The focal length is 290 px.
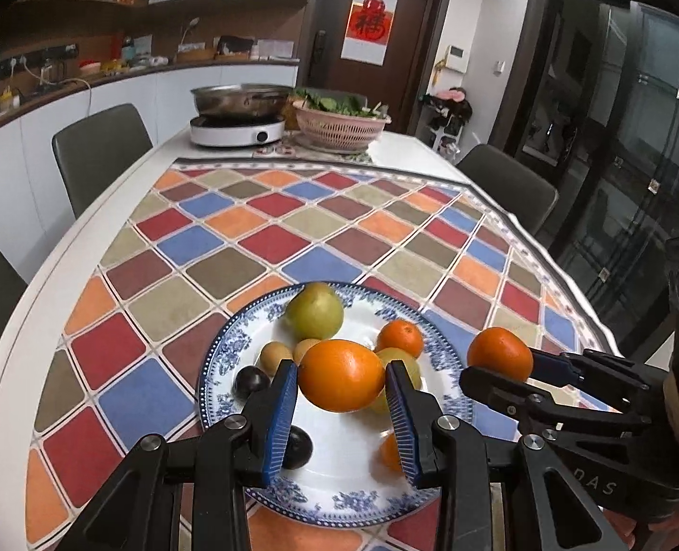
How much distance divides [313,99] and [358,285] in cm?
64.0

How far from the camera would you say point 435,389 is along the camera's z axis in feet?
0.737

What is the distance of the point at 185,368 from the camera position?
0.683 ft

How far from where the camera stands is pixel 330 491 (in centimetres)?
15.0

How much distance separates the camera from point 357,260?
1.169 feet

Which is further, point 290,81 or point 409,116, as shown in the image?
point 409,116

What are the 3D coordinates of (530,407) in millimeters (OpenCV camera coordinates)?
(84, 56, 97)

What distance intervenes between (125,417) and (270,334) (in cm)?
14.6

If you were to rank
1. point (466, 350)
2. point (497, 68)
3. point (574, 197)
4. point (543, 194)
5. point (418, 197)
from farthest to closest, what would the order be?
point (497, 68) → point (574, 197) → point (543, 194) → point (418, 197) → point (466, 350)

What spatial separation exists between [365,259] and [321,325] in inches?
6.09

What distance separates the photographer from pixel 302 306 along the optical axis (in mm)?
225

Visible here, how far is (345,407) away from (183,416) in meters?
0.147

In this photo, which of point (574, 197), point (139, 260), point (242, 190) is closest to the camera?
point (139, 260)

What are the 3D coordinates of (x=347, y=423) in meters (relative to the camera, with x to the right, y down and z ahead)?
(0.006, 0.109, 0.197)

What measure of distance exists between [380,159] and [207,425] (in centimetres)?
71.0

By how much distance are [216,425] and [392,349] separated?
15.2cm

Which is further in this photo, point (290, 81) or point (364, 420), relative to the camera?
point (290, 81)

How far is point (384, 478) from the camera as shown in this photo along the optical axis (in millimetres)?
163

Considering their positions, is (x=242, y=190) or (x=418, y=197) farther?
(x=418, y=197)

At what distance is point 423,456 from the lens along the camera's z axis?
66mm

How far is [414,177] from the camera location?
2.136ft

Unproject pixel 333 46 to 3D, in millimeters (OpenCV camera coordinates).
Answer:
(-49, -1736, 1708)

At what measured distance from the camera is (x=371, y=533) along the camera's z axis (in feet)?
0.443
